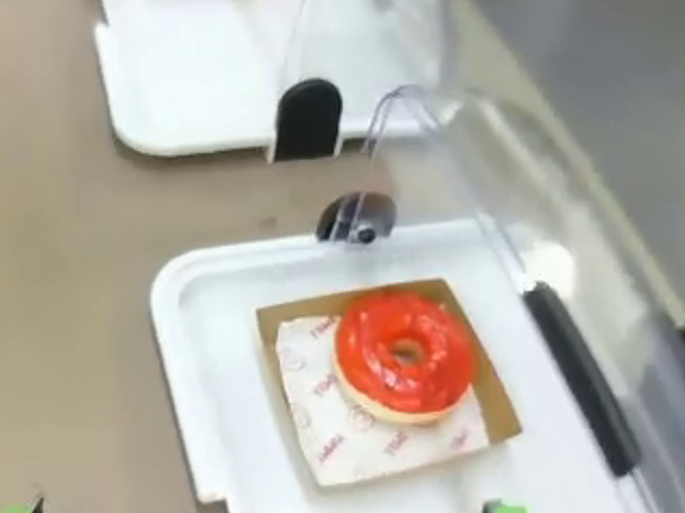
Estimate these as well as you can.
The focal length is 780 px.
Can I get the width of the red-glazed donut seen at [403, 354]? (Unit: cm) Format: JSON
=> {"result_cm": 9.2}
